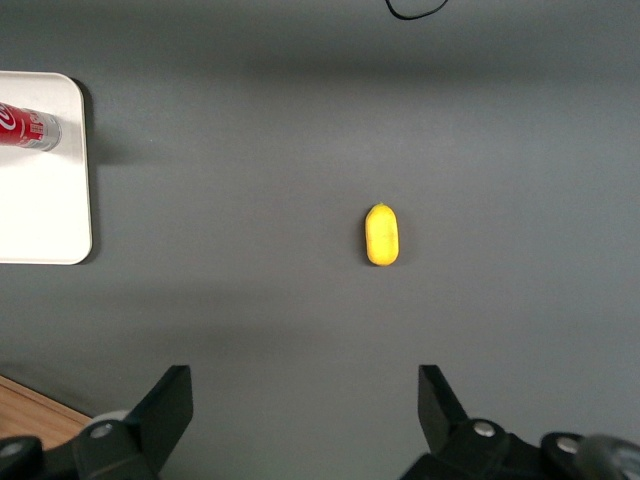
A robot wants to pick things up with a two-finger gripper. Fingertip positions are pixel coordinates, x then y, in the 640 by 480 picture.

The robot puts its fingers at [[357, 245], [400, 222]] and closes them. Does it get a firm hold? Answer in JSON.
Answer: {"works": true}

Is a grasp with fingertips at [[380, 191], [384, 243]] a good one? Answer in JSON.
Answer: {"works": false, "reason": "finger_hits_object"}

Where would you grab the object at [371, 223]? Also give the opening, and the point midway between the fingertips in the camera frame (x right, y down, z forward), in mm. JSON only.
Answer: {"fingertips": [[357, 235], [401, 231]], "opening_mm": 64, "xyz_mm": [79, -10, 561]}

